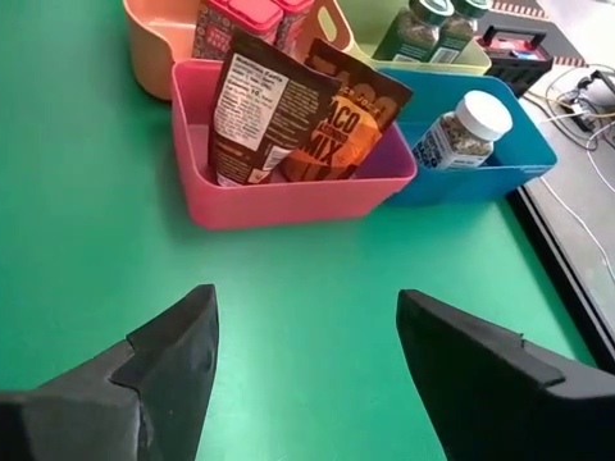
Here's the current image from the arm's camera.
How far is the pink tray @ column 294, row 192 from where the picture was taken?
=> 11.8 in.
Work out how far the white-capped jar @ column 467, row 128 is from the pink tray @ column 294, row 192.
=> 6.2 in.
Which one's further back, the surface at column 367, row 182 or the surface at column 446, row 108?
=> The surface at column 446, row 108.
Which one is more distant from the lens: the white-capped jar @ column 467, row 128 or the surface at column 28, row 334?
=> The white-capped jar @ column 467, row 128.
Let me check the distance from the surface at column 587, row 357 to the surface at column 385, row 301.
=> 8.2 in.
Judging from the image, how far is the surface at column 367, row 182 from the surface at column 28, row 334?
=> 9.9 in.
What is the depth value of the surface at column 587, row 357?
=> 15.7 in.
